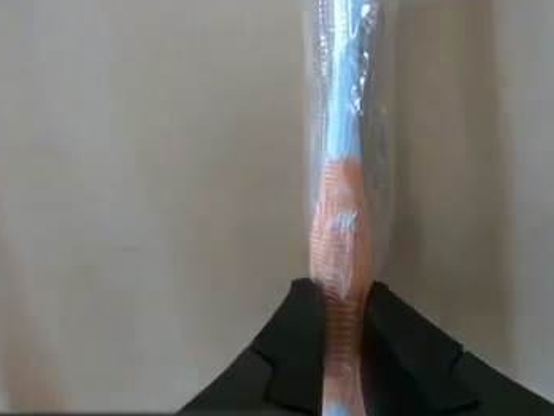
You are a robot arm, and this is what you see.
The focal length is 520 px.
depth reading for the plastic-wrapped toothbrush at (338, 124):
10 centimetres
pixel (288, 21) depth (from camera):
11 centimetres
camera depth of the handle at (338, 259):
10 centimetres
pixel (46, 235) camera range:
11 centimetres
pixel (537, 308) distance from lens:
11 centimetres
